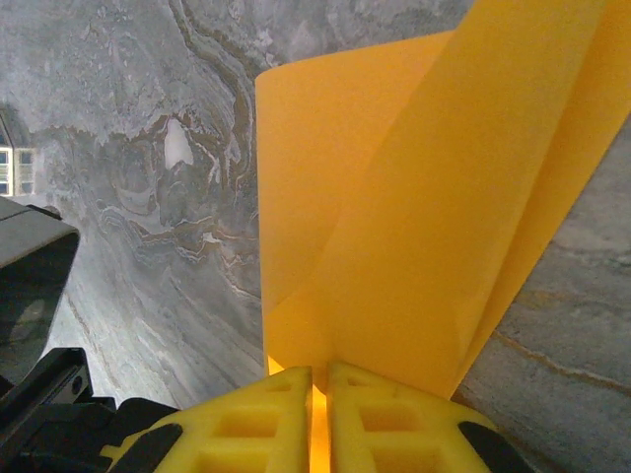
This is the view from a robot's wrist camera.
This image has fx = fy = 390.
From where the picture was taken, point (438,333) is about 7.3 centimetres away.
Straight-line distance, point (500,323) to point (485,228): 1.7 centimetres.
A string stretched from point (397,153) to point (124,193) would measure 15.1 centimetres.
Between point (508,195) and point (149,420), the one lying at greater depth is point (149,420).
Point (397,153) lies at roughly 7.2 centimetres from the camera.
